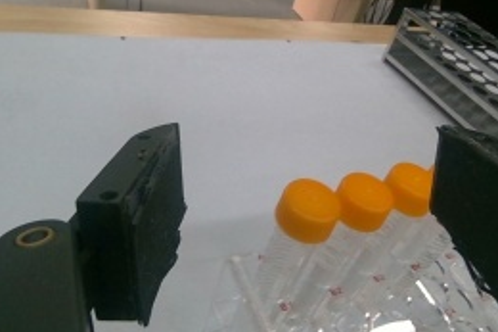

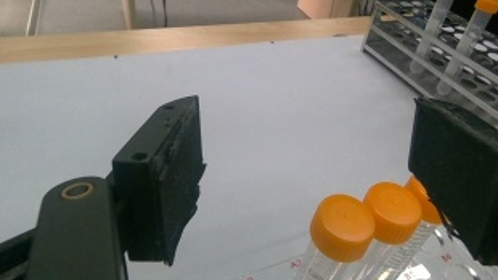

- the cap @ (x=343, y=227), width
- 20 mm
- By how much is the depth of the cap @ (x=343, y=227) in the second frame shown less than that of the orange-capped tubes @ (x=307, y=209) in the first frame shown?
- 23 mm
